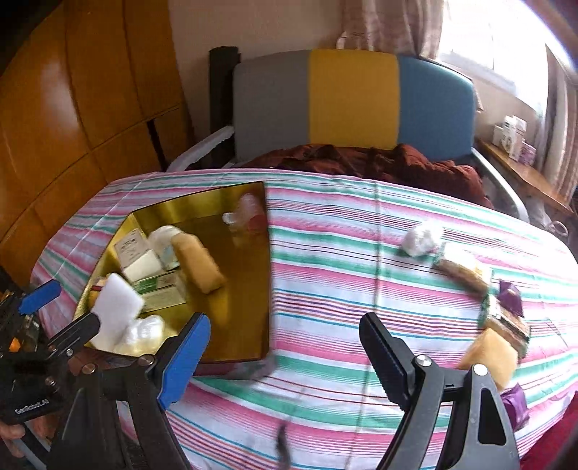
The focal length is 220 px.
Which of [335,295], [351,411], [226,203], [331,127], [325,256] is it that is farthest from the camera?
[331,127]

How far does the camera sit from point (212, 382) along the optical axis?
18.4cm

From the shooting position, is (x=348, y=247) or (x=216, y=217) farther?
(x=216, y=217)

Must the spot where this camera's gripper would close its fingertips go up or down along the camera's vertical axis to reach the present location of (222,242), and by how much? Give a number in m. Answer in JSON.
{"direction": "up", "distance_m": 0.051}

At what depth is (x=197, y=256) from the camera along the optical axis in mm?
229

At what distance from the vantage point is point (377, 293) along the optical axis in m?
0.243

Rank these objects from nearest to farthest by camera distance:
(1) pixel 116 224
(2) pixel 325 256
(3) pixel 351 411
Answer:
(3) pixel 351 411 → (2) pixel 325 256 → (1) pixel 116 224

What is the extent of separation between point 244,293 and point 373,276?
0.160m

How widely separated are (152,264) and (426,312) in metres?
0.354

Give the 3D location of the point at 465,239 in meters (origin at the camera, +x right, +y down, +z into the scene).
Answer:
(0.317, -0.023, 0.292)

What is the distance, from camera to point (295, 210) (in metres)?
0.364

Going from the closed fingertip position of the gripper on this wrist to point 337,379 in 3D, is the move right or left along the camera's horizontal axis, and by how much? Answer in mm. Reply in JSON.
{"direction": "right", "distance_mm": 49}

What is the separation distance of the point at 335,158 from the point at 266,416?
665 millimetres

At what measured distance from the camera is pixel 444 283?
24.1 cm

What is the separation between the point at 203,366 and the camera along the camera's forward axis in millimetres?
159

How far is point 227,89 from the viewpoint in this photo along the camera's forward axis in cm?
89.3

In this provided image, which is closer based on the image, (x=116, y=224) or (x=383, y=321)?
(x=383, y=321)

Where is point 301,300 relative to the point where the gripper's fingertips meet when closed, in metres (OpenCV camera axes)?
(0.018, 0.018, 0.117)

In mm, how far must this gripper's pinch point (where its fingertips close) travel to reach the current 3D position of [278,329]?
104

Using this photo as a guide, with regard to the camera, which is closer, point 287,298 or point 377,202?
point 287,298

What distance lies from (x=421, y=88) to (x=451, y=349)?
0.940 metres

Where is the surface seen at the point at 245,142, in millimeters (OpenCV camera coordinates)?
(-188, -530, 967)

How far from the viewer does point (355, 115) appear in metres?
0.741

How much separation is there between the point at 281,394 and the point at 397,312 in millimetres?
153

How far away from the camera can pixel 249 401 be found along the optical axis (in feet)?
0.558

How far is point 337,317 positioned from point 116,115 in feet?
4.070

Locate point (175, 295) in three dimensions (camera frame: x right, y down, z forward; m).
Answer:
(-0.131, 0.052, 0.240)
